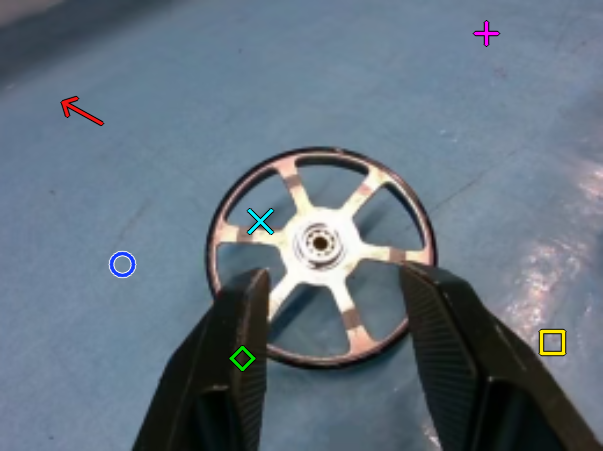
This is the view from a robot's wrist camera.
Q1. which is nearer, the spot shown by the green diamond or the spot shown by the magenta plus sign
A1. The spot shown by the green diamond

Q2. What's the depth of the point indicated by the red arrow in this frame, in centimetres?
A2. 26.9 cm

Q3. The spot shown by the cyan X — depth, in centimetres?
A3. 18.9 cm

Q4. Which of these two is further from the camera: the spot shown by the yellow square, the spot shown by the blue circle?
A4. The spot shown by the blue circle

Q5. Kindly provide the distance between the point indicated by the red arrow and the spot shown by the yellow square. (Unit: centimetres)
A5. 31.8 cm

